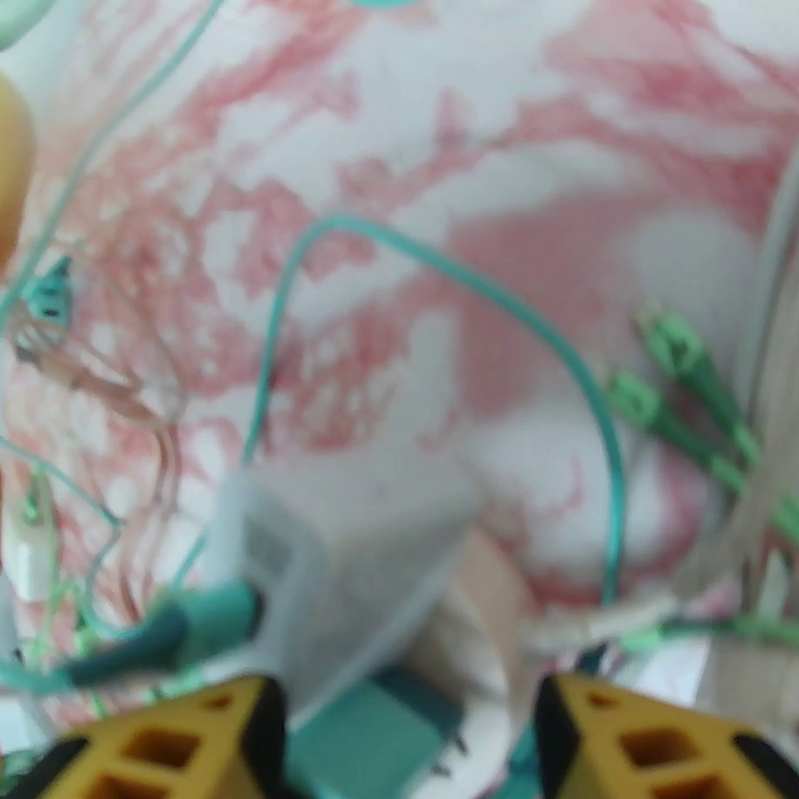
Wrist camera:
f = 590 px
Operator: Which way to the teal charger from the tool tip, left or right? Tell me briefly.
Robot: left
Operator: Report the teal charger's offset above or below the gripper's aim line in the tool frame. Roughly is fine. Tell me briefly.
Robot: It's 3 cm down.
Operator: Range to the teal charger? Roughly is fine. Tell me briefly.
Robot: It's 11 cm away.
